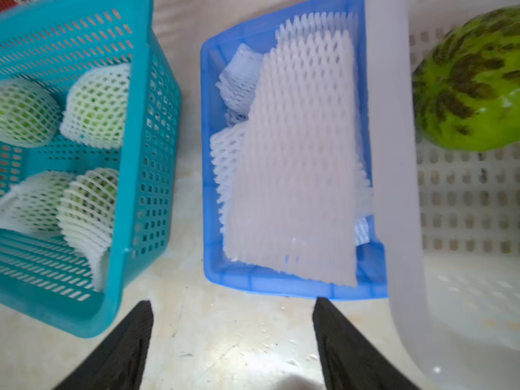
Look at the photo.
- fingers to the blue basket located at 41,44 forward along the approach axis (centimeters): 22.5
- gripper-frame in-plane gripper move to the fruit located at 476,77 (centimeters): right by 13.3, then up by 8.7
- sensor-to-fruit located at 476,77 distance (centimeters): 11.7
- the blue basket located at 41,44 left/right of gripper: left
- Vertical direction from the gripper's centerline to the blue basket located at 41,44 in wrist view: up
